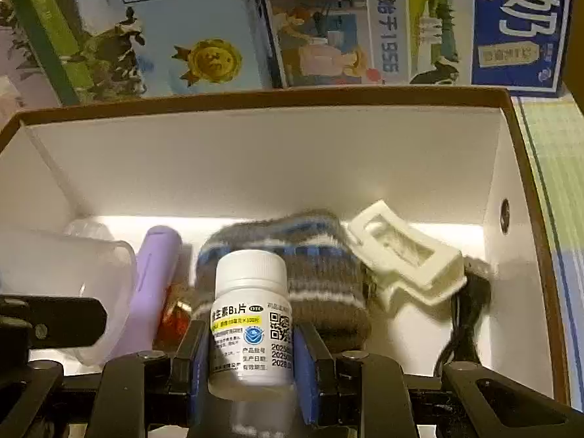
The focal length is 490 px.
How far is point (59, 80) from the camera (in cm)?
44.1
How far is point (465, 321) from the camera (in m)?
0.27
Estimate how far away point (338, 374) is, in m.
0.10
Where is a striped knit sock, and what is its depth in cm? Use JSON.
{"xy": [326, 275], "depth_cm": 24.7}
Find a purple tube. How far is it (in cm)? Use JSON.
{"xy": [158, 254], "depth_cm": 34.0}
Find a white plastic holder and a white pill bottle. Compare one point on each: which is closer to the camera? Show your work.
White plastic holder: pixel (407, 260), depth ≈ 28.5 cm
White pill bottle: pixel (249, 311), depth ≈ 13.8 cm
Comparison: 13.8 < 28.5
Closer to the camera: white pill bottle
